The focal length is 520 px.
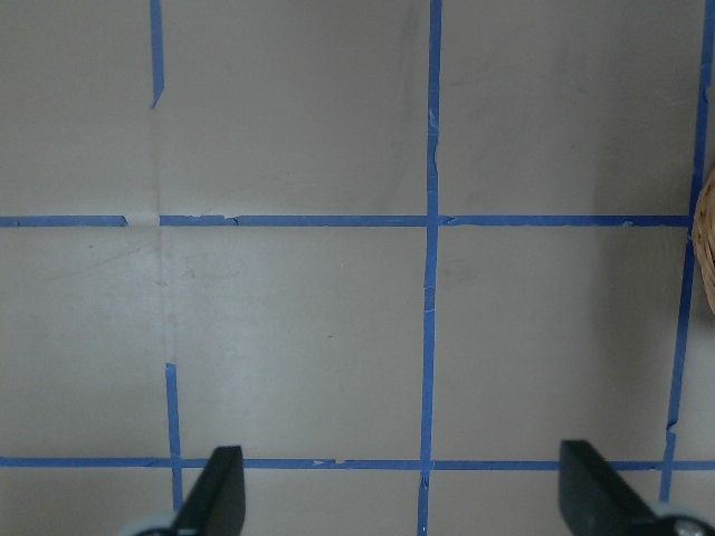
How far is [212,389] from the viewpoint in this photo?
1.635ft

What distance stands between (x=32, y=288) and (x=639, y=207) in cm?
56.3

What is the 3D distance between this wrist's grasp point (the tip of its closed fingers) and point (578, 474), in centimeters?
5.2

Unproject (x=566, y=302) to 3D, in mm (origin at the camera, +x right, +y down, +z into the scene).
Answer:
(192, 32, 481)

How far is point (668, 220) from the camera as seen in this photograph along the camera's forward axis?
469mm

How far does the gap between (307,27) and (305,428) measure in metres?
0.367

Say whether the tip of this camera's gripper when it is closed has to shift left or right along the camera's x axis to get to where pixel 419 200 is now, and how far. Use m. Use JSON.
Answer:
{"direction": "right", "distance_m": 0.042}

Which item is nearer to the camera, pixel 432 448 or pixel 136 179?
pixel 136 179

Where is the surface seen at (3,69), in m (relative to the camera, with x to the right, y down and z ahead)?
(-0.315, -0.175, 0.455)

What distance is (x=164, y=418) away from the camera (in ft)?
1.652

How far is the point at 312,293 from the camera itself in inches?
18.99

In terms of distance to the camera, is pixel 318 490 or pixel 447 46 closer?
pixel 447 46

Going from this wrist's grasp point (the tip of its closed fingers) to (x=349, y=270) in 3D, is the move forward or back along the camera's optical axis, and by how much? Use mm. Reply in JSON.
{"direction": "forward", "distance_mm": 318}

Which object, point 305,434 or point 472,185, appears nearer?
point 472,185

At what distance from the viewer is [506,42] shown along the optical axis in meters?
0.447

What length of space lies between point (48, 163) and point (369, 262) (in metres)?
0.303

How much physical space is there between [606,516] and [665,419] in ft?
1.504

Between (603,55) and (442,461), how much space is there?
0.399 m

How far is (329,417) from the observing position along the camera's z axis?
50.1 centimetres

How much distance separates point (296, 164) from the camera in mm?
464

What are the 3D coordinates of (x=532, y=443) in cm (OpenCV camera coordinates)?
(16.7, 17.1, 50.3)

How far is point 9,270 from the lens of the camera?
1.586 feet

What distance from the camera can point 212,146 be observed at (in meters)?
0.463

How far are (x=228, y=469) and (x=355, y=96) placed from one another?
15.04 inches

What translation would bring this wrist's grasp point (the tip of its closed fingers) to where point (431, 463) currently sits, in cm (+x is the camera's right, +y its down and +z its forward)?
(5.8, 13.4, 34.7)
